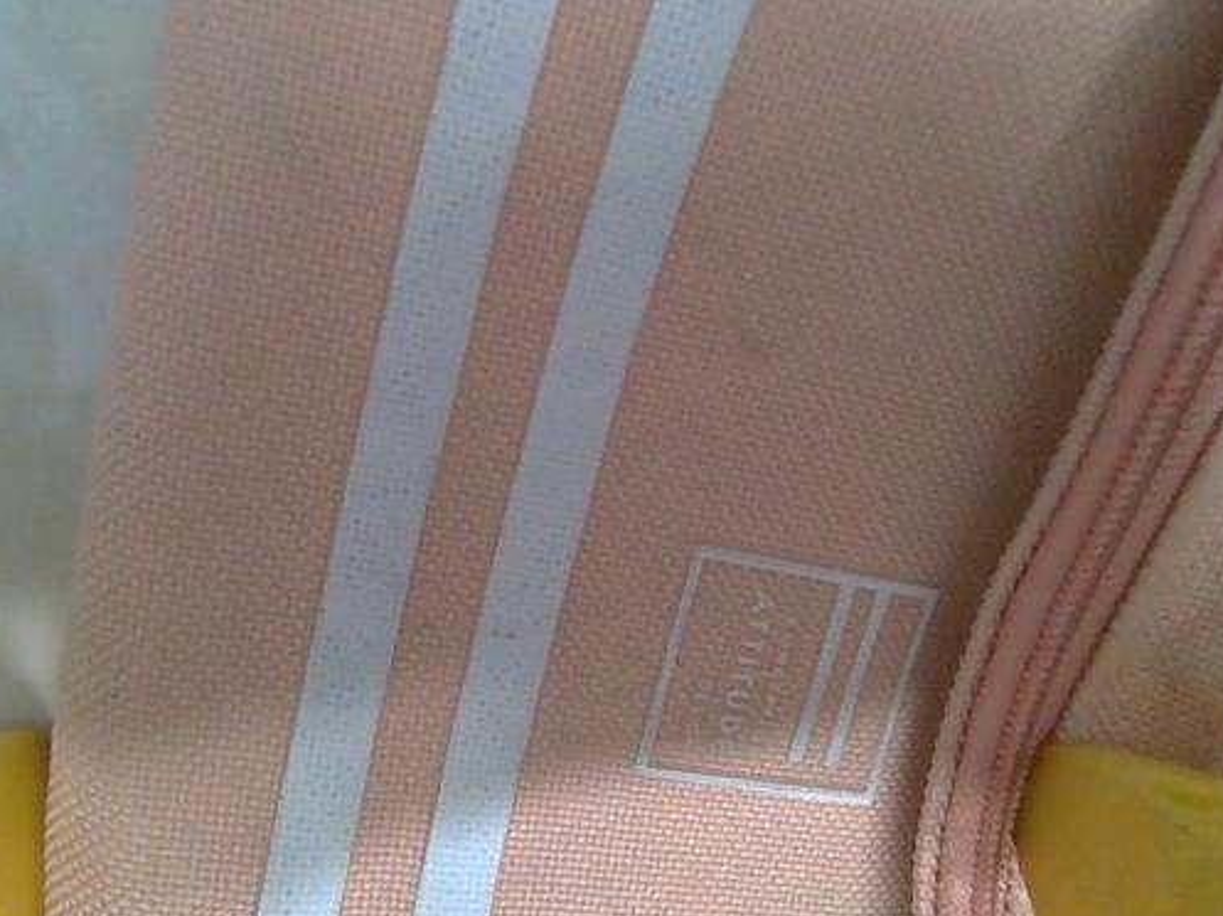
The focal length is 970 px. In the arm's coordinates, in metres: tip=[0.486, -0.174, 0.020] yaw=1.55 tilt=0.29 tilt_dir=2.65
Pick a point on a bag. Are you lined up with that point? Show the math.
Bag: at (606, 562)
Going straight down, the gripper lands at: (536, 790)
Offset right in the picture ≈ 0.005 m
Offset up in the picture ≈ 0.025 m
Picture right, in the arm's axes = (cos(yaw), sin(yaw)) = (cos(1.55), sin(1.55)) = (0.021, 1.000)
Picture up, in the arm's axes = (-sin(yaw), cos(yaw)) = (-1.000, 0.021)
Move = offset right * picture right + offset up * picture up = 0.005 * (0.021, 1.000) + 0.025 * (-1.000, 0.021) = (-0.025, 0.006) m
Goal = tip + move = (0.486, -0.174) + (-0.025, 0.006) = (0.461, -0.168) m
Distance to move = sqrt((-0.025)^2 + 0.006^2) = 0.026 m
Lined up (within 0.02 m)? 0.026 >= 0.02, so no
